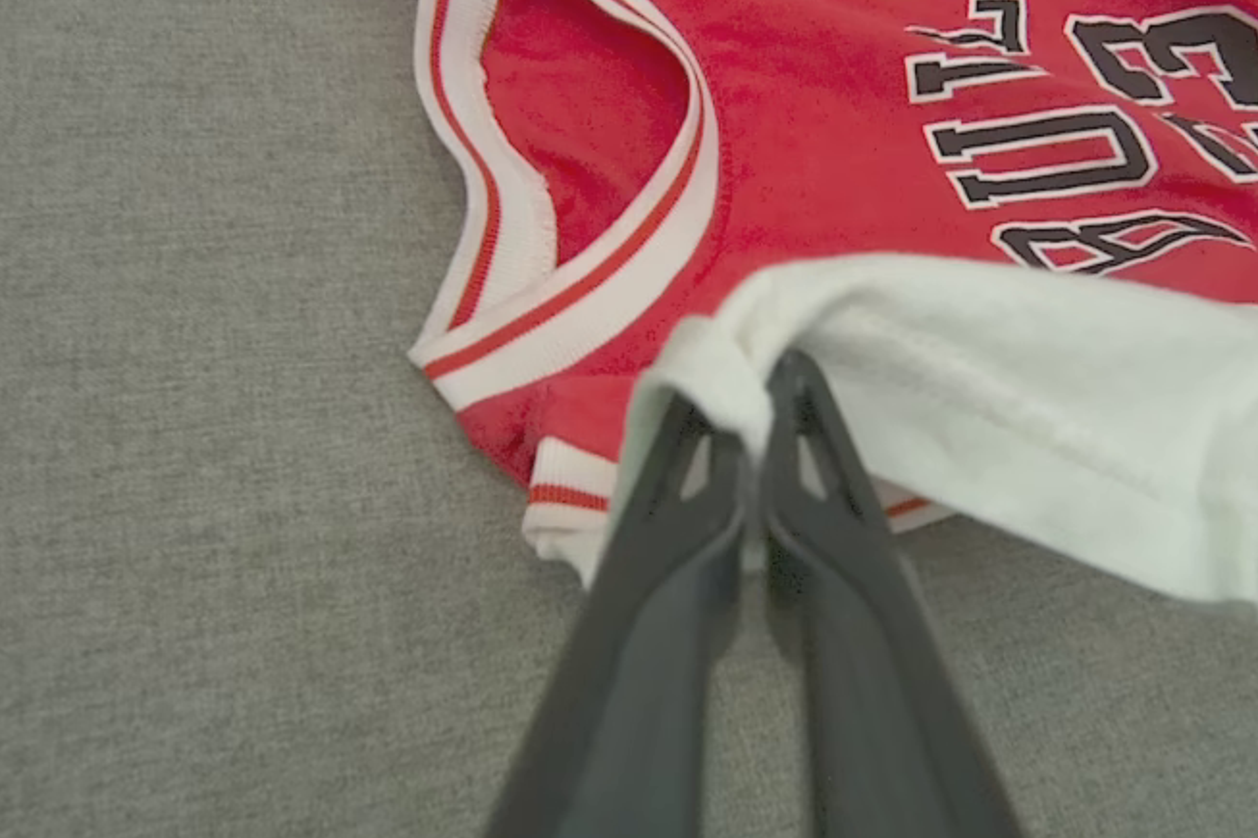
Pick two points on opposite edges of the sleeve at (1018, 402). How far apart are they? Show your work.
True span ≈ 3.4 cm
Endpoints: (999, 529), (1040, 270)
Span in pixels = √((1040 − 999)² + (529 − 270)²) = 262 px
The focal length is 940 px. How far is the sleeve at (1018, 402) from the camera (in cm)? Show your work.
Depth = focal length × true span ÷ span in pixels = 940 × 3.4 ÷ 262 = 12.2 cm
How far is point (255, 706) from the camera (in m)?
0.157
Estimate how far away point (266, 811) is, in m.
0.151
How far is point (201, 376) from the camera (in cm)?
18.0
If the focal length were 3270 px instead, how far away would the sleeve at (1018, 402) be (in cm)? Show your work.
Depth = focal length × true span ÷ span in pixels = 3270 × 3.4 ÷ 262 = 42.4 cm
